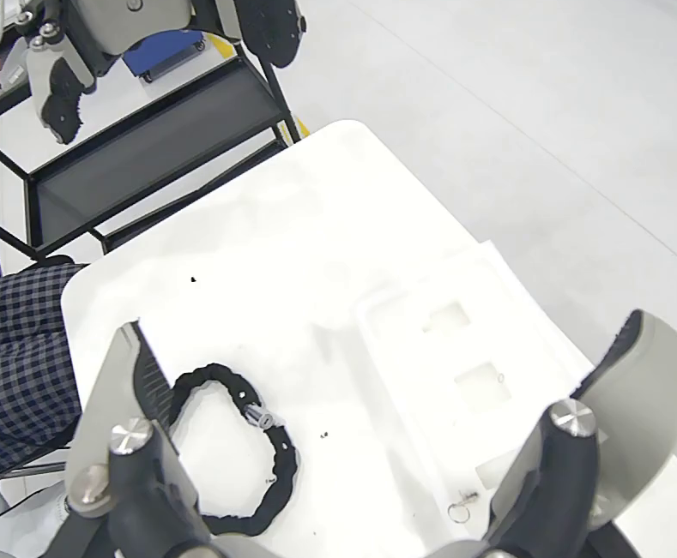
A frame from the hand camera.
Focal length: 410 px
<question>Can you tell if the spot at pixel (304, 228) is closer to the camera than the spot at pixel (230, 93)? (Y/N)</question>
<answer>Y</answer>
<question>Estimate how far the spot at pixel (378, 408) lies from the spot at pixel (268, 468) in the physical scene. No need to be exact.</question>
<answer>15 cm</answer>
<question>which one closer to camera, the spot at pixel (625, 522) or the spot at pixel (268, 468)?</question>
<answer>The spot at pixel (625, 522)</answer>
